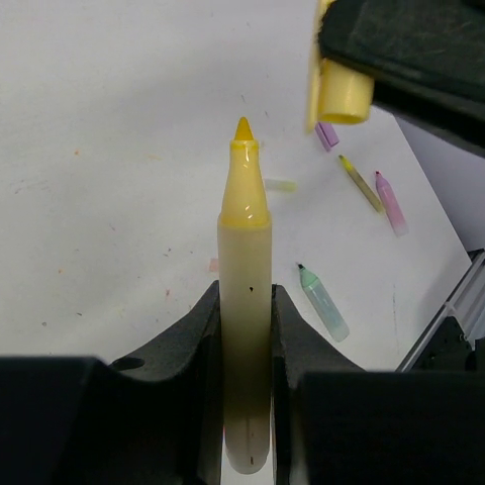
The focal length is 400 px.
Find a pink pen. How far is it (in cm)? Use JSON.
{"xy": [389, 202], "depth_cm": 58.9}
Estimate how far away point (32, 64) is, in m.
0.350
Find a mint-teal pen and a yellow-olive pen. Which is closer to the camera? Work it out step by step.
Mint-teal pen: at (322, 301), depth ~ 46.1 cm
Yellow-olive pen: at (361, 182), depth ~ 56.3 cm
Depths: 46.1 < 56.3
Closer to the camera: mint-teal pen
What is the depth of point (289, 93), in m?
0.533
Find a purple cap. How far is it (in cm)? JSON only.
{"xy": [326, 135], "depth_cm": 53.6}
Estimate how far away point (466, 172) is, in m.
0.678
